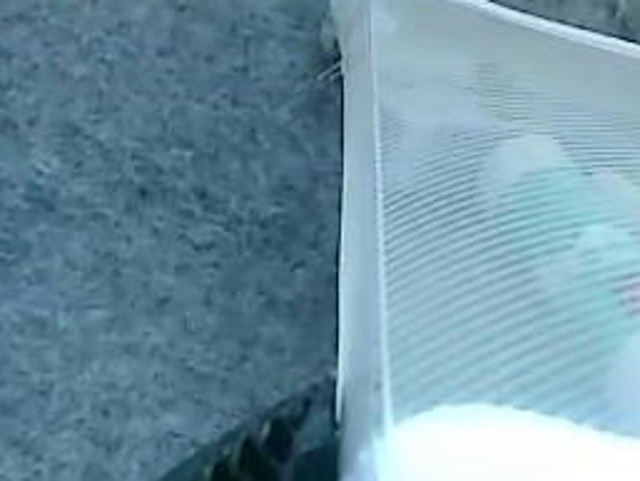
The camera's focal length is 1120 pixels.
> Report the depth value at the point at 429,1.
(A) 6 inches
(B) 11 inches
B
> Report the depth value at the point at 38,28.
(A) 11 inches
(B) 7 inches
A
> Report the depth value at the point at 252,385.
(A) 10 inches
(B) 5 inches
A
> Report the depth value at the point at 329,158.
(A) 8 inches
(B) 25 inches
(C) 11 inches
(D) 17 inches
C
